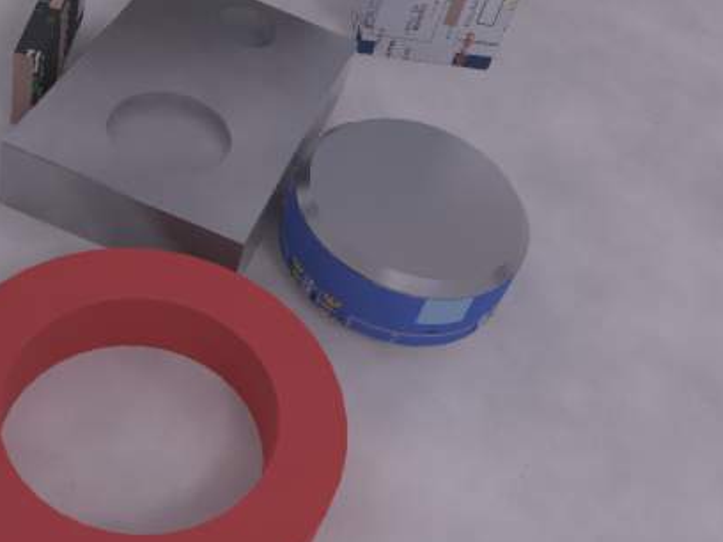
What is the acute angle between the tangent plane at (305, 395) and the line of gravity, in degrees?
90
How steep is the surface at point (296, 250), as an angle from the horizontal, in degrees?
90
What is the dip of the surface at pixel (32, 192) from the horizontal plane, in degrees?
90
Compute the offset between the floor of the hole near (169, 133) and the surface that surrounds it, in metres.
0.005
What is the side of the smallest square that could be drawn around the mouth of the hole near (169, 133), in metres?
0.042
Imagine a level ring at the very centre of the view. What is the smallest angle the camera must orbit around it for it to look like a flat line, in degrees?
47
